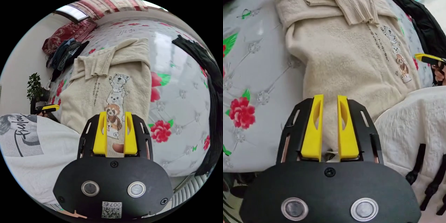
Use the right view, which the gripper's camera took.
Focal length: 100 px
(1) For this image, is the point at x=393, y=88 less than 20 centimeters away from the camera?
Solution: No.
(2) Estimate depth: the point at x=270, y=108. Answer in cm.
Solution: About 19.6 centimeters.
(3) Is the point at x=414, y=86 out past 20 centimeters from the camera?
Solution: Yes.
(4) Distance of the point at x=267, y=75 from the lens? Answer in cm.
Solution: About 18.6 centimeters.
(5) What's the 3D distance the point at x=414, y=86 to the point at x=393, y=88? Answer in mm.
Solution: About 171 millimeters.
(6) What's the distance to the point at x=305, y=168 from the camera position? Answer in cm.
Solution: About 5.3 centimeters.
